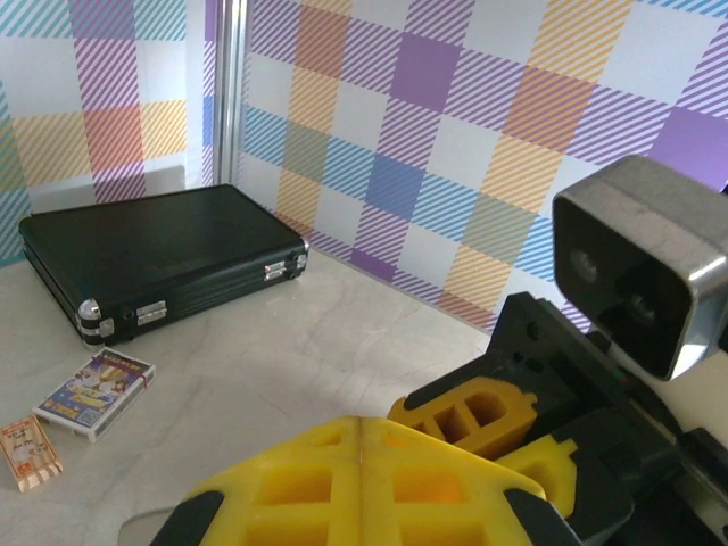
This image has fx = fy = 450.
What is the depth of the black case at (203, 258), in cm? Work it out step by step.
True size ≈ 31.1 cm
Opposite edges: (46, 283), (307, 242)
Apparent size = √((307 - 46)² + (283 - 242)²) = 264 px
Depth = focal length × true size / apparent size = 450 × 31.1 / 264 = 53.0 cm
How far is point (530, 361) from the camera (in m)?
0.150
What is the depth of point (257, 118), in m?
0.799
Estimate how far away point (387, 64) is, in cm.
64.9
